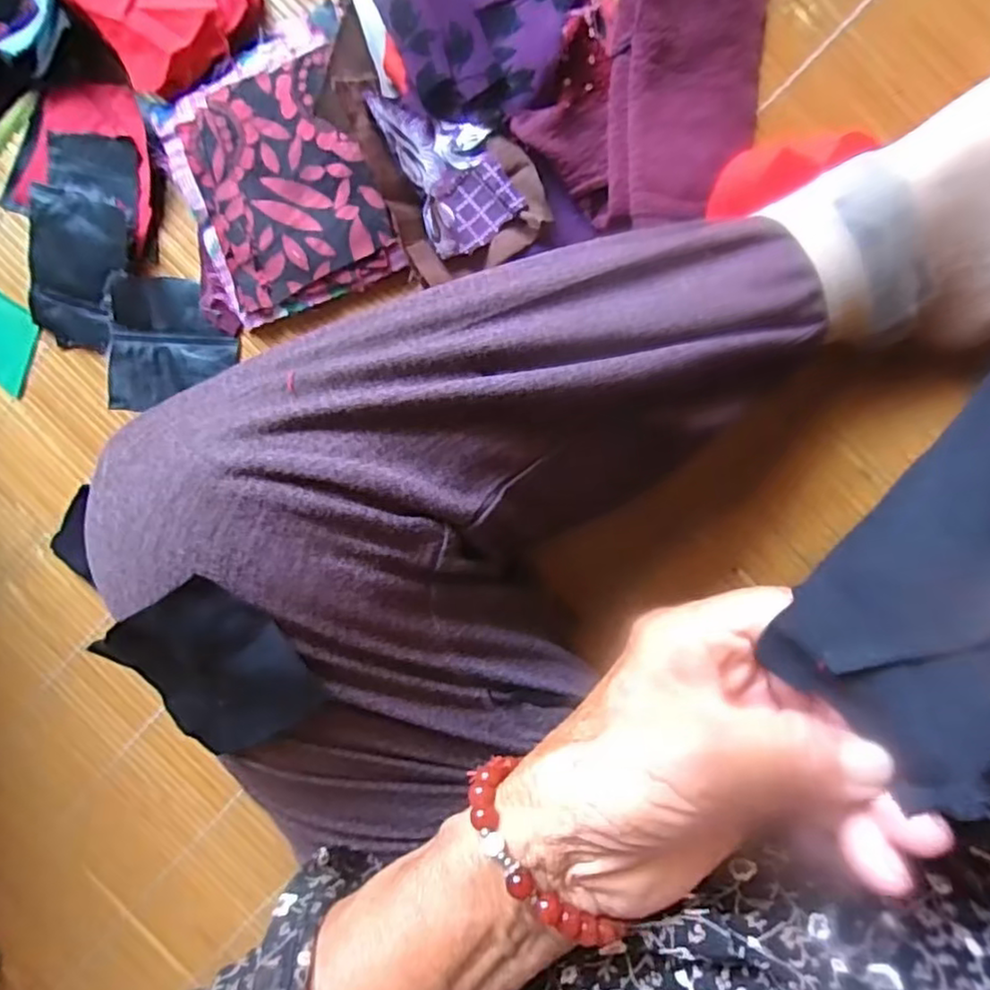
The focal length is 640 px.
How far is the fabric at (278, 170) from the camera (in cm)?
33.4
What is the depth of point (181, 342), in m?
0.35
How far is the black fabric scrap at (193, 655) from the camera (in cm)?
22.2
